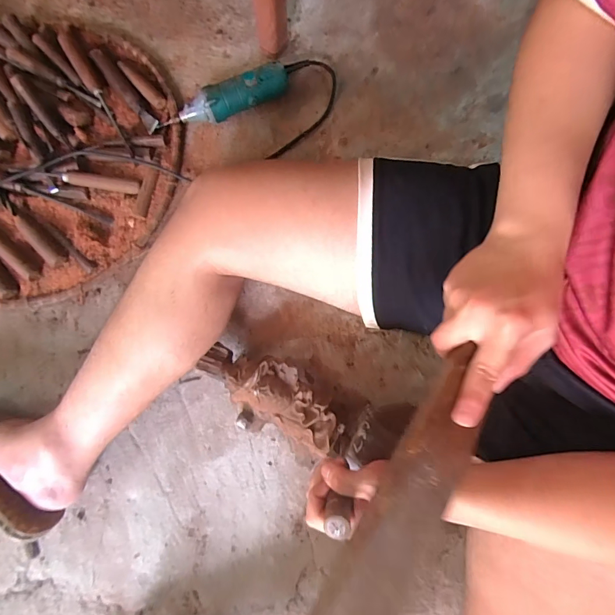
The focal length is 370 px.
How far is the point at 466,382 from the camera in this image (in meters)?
0.28

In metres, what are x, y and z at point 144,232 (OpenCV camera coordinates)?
(-0.256, -0.119, 0.586)

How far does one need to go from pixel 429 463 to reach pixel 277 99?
0.58 metres

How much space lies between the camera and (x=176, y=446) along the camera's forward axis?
0.55m

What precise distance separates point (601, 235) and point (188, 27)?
2.256 ft

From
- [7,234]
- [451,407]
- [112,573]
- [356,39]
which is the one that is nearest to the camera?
[451,407]

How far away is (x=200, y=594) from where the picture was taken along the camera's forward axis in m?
0.52

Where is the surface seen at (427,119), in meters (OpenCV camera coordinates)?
(0.207, -0.324, 0.640)

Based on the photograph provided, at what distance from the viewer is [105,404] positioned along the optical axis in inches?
18.44

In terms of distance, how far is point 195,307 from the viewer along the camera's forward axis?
0.47m

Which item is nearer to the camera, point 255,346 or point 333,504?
point 333,504

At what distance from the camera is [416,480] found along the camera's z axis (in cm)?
25.7

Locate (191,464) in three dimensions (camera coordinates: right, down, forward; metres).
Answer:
(-0.170, 0.229, 0.543)

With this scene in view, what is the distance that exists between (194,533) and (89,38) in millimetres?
776

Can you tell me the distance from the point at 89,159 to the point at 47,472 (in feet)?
1.50

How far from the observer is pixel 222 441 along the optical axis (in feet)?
1.80

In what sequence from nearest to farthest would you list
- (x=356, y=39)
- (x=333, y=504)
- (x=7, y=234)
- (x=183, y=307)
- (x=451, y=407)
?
(x=451, y=407)
(x=333, y=504)
(x=183, y=307)
(x=7, y=234)
(x=356, y=39)

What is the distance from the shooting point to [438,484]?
258mm

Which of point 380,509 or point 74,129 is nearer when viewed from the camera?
point 380,509

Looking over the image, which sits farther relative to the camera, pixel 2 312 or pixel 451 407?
pixel 2 312

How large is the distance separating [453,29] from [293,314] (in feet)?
1.90

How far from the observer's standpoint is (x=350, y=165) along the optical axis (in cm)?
43.7

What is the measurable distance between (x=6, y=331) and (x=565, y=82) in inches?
29.24
